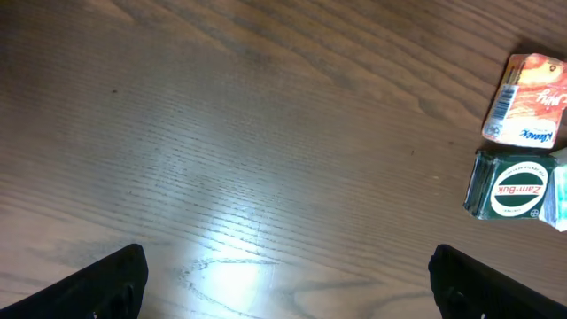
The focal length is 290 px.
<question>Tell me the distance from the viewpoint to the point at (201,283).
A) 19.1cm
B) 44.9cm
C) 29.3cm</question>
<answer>C</answer>
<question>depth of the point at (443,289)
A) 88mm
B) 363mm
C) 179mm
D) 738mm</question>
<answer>A</answer>
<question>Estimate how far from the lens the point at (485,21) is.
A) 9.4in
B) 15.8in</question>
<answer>A</answer>
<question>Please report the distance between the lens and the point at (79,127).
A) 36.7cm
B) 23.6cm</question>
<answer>B</answer>
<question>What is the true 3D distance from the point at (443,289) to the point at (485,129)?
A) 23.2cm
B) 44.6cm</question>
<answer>A</answer>
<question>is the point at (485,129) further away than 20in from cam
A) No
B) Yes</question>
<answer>A</answer>
